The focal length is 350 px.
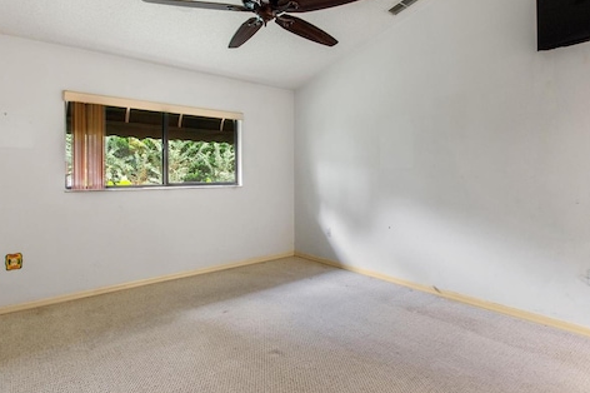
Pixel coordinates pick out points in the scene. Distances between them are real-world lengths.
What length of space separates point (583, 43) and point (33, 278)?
5.13 m

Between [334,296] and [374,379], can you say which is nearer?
[374,379]

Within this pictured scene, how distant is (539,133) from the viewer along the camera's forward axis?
265 centimetres

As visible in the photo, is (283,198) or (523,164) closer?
(523,164)

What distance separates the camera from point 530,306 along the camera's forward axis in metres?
2.80

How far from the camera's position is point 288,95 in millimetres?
5219

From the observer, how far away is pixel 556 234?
2608 millimetres

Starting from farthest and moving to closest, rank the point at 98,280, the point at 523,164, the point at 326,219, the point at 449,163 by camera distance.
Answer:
the point at 326,219 > the point at 98,280 > the point at 449,163 > the point at 523,164

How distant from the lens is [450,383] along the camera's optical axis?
203 centimetres

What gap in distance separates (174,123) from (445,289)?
11.8ft

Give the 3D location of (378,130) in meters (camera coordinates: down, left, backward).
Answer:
(-0.79, -1.00, -3.99)

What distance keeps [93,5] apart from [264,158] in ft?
8.72

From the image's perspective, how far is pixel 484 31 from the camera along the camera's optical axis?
2938 mm

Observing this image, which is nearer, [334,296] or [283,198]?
[334,296]

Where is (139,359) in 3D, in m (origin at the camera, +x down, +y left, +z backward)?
(1.07, 1.01, -2.50)

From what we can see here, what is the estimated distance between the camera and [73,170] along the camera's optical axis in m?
3.69

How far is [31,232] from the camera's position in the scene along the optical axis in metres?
3.53

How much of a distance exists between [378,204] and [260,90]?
2.36 metres

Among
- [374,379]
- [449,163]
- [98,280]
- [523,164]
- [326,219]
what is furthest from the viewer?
[326,219]

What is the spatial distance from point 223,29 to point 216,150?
1.73m

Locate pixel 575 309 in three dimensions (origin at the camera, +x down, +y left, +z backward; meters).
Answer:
(0.87, -2.18, -2.54)

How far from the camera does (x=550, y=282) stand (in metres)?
2.67

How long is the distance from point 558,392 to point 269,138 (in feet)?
13.7
